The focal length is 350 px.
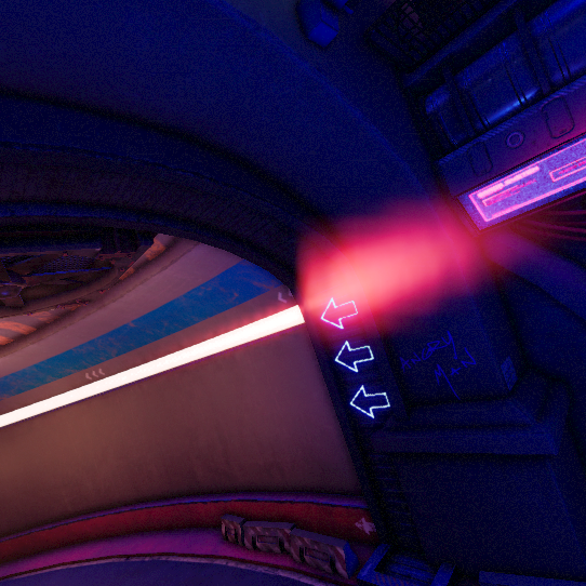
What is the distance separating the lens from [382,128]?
7.09 meters

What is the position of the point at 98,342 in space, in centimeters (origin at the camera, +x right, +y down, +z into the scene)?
(-953, 247, 1727)

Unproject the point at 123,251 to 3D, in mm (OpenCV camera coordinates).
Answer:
(-4110, -990, 8632)

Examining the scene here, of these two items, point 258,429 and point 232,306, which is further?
point 258,429

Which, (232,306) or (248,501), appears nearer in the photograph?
(232,306)

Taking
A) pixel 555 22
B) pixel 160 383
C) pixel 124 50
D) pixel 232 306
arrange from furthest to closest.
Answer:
pixel 160 383 > pixel 232 306 > pixel 555 22 > pixel 124 50

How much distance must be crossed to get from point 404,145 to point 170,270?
8.22m

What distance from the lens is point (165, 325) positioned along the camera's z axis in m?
15.7

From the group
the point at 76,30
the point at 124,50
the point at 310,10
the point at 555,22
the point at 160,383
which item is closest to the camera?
the point at 76,30

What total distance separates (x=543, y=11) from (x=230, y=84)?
674cm

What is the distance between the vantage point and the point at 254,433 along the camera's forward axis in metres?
14.7

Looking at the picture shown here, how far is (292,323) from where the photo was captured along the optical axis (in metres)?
13.2

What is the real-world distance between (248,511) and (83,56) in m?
16.1

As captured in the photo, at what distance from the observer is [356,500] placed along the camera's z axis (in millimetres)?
11675

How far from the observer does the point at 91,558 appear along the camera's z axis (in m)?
17.1

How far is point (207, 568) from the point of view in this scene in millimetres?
13172

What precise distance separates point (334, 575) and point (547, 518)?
6540mm

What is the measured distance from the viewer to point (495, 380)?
25.7 feet

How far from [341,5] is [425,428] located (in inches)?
360

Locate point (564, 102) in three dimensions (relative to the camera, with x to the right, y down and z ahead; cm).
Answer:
(537, -374, 682)

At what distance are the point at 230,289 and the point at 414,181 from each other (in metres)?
7.69

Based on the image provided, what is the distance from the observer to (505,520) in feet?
25.4

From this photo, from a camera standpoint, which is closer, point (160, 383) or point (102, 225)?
point (102, 225)
